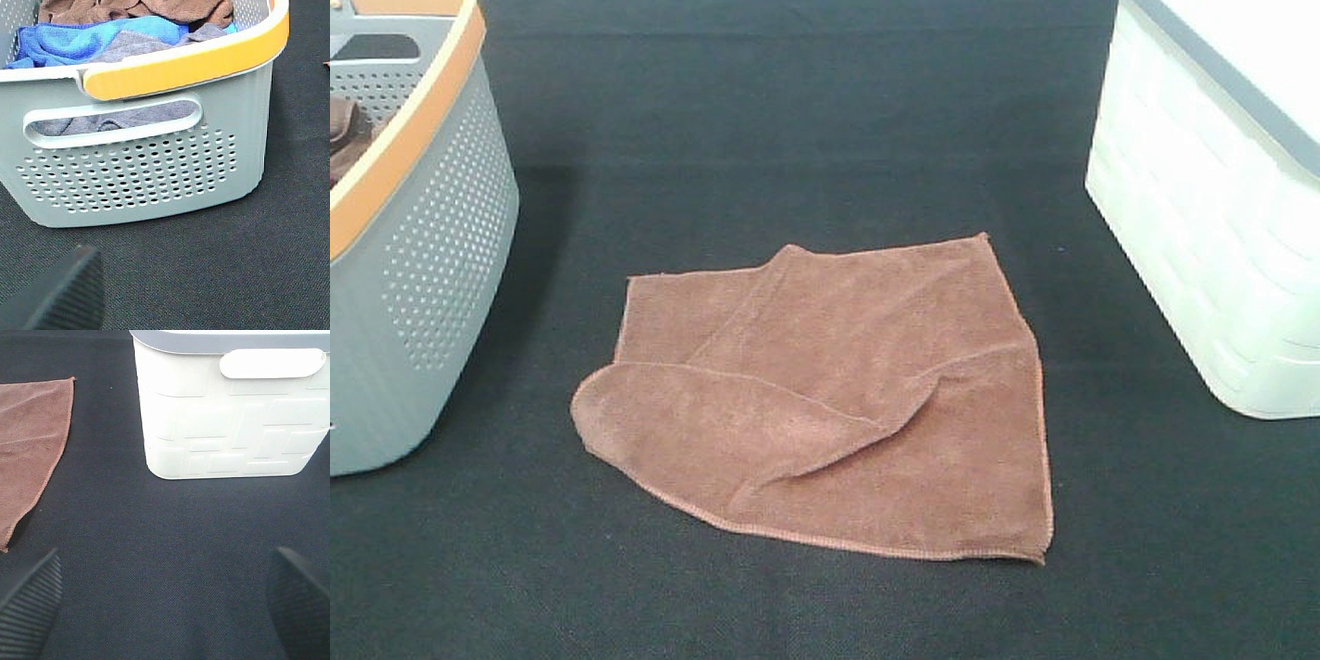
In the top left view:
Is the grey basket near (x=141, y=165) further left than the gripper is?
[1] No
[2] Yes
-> 2
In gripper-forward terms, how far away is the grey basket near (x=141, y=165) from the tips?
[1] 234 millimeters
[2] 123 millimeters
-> 1
